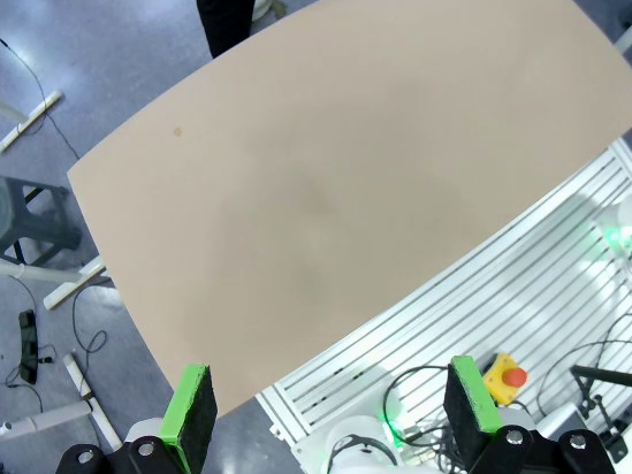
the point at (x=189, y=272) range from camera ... 29 inches
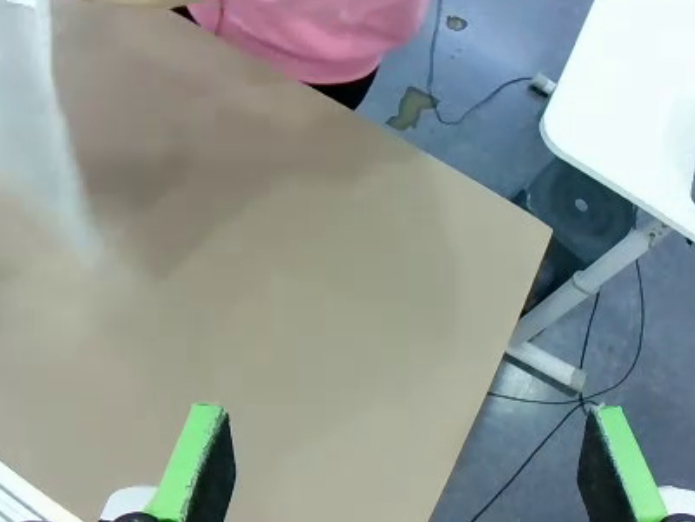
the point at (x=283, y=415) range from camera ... 25 inches
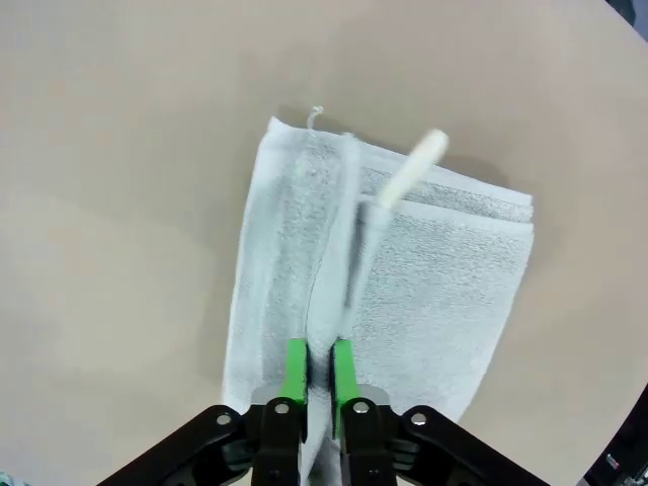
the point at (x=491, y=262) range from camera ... 7 inches
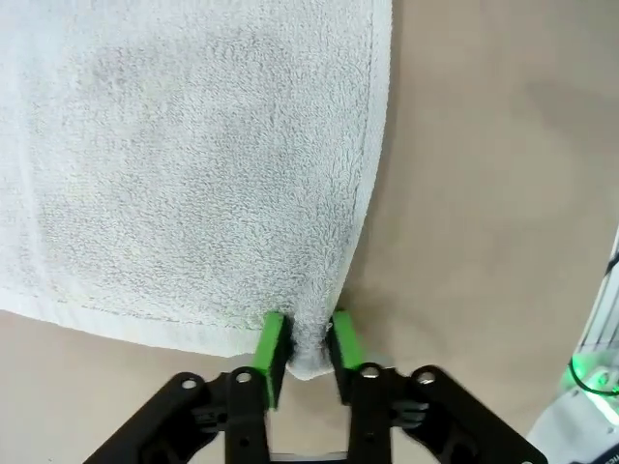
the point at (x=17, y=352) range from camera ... 7 inches
